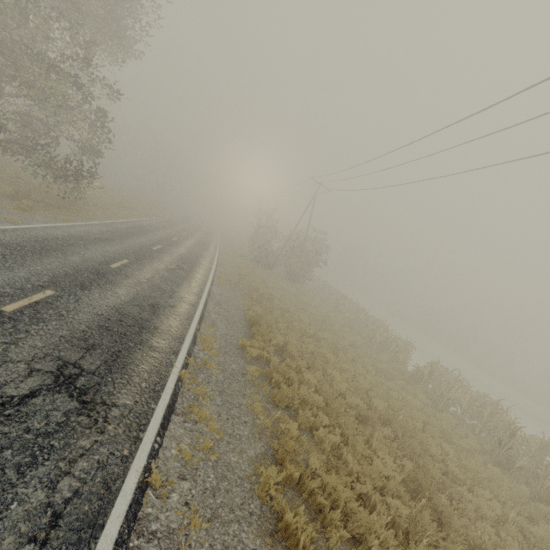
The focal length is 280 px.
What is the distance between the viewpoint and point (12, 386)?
4.18 meters

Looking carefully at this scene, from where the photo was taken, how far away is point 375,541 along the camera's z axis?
4816 mm

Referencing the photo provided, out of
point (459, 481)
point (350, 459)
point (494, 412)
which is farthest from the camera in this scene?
point (494, 412)

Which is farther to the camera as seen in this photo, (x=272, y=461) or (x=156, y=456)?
(x=272, y=461)

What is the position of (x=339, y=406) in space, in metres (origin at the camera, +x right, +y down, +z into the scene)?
(2.08, 4.21, 8.83)

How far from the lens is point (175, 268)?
1443cm

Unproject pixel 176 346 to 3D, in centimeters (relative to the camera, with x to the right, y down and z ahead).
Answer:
(-270, 197, 755)

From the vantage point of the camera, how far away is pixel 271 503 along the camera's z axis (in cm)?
468

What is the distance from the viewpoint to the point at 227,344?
376 inches

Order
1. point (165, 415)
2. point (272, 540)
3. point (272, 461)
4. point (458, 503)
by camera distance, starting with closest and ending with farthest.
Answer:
point (272, 540), point (165, 415), point (272, 461), point (458, 503)

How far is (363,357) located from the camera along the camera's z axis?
1568 cm

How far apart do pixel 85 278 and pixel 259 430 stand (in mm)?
6956

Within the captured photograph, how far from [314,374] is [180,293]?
6232 millimetres

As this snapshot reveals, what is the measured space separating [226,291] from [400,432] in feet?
34.6

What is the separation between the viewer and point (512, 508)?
807cm

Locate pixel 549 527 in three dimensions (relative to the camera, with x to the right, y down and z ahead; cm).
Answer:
(750, 689, 752)

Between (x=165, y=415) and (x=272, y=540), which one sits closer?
(x=272, y=540)

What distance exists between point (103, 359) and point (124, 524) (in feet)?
10.4

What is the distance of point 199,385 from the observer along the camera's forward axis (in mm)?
6438

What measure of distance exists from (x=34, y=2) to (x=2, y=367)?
1386 cm

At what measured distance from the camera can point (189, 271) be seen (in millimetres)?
15172

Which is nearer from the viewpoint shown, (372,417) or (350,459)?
(350,459)

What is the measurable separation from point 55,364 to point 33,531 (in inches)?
108
